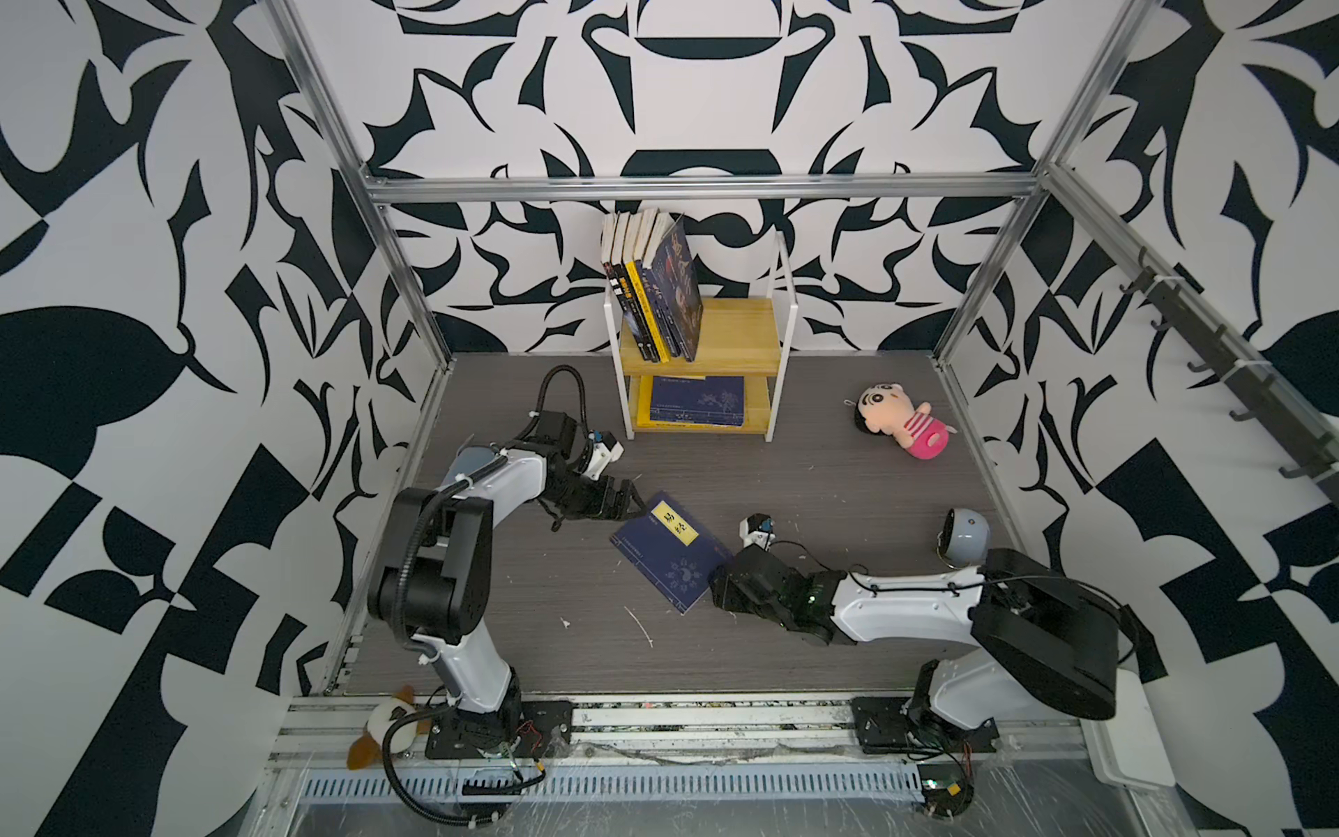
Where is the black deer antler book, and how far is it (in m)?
(639, 316), 0.859 m
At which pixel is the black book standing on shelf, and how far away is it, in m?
(611, 270), 0.798 m
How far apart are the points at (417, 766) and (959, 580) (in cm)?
74.6
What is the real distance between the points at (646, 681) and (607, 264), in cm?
63.4
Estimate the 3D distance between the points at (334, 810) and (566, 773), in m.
0.30
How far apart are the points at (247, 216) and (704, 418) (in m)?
0.77
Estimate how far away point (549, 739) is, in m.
0.74
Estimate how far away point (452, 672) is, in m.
0.56
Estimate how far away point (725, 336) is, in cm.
99.1
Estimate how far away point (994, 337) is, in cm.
110.4
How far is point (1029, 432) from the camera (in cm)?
100.5
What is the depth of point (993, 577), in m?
0.50
